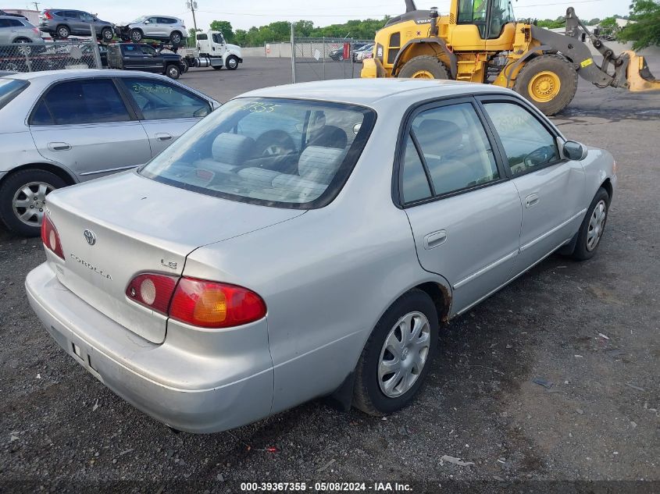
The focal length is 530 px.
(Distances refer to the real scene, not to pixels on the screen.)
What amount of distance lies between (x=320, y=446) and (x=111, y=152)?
4.11m

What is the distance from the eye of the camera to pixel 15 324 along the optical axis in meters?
3.68

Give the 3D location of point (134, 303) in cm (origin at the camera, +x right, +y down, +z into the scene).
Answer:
(-79, 23, 213)

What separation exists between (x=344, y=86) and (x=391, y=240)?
123 centimetres

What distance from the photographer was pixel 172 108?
6055 millimetres

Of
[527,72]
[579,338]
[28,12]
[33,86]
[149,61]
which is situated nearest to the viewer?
[579,338]

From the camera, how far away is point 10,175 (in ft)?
16.5

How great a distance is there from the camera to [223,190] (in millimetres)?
2543

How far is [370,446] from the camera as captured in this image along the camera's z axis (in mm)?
2553

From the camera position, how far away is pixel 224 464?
7.95 ft

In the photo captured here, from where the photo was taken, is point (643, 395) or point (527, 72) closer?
point (643, 395)

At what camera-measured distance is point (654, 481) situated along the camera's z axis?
2.33 metres

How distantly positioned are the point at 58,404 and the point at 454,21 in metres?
13.8

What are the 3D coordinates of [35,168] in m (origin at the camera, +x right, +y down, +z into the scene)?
(-2.86, -0.76, 5.13)

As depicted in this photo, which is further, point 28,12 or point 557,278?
point 28,12

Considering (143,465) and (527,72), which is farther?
(527,72)

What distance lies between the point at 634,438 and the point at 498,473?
0.76 m

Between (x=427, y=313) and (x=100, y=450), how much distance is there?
68.3 inches

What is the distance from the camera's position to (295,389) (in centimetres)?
217

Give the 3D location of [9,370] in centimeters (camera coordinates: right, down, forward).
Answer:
(-190, 73, 314)

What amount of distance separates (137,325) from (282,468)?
3.04 feet

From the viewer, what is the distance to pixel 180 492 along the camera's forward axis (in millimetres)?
2268

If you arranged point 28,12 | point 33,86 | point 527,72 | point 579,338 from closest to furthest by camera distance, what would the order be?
point 579,338
point 33,86
point 527,72
point 28,12
